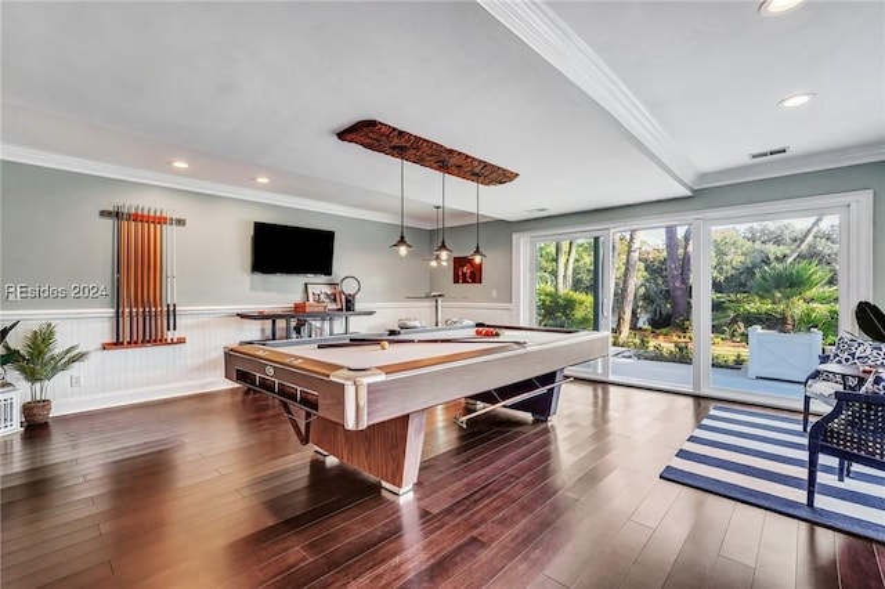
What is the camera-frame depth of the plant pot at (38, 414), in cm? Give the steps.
Opposite edges: (22, 411), (51, 411)
Physical size parallel to the image plane ~ 25.6 cm
Apparent size = 51 - 22 = 29 px
Focal length ~ 400 px
Depth = focal length * physical size / apparent size = 400 * 25.6 / 29 = 353.1 cm
